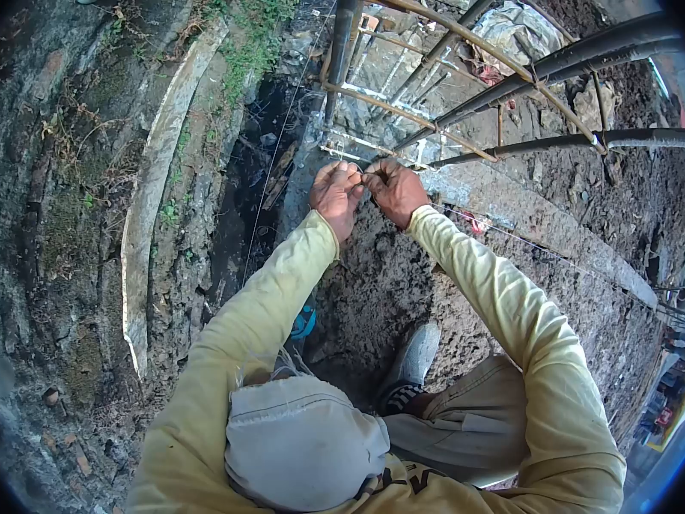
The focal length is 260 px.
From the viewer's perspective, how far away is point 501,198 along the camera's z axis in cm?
59.0

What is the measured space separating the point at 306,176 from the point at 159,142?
413 mm

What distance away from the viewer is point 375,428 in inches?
7.66

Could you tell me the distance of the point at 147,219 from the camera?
1.810ft

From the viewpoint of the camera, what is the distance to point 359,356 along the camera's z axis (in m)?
0.564

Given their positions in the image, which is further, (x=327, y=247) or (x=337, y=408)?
(x=327, y=247)

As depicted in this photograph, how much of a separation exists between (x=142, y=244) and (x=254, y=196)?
583 mm

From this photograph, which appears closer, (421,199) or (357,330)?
(421,199)

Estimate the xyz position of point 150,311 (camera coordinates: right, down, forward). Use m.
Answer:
(-0.605, 0.178, 0.660)

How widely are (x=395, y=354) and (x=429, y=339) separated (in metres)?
0.085

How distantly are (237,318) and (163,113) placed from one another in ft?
1.878

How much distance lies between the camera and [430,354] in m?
0.573

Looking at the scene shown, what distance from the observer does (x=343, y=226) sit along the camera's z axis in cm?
39.4

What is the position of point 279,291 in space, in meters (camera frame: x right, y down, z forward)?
(-0.078, 0.044, 0.322)

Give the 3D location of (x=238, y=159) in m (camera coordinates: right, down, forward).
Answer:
(-0.444, -0.416, 1.014)

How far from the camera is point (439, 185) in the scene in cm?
56.6

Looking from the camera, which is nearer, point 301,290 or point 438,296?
point 301,290

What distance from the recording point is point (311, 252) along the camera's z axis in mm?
356

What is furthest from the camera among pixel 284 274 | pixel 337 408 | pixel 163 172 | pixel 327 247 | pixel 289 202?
pixel 163 172

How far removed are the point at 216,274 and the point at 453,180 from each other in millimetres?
997

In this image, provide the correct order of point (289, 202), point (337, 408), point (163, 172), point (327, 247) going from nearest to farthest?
1. point (337, 408)
2. point (327, 247)
3. point (289, 202)
4. point (163, 172)

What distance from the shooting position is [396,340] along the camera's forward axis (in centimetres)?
58.3

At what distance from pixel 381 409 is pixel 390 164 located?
0.511 metres
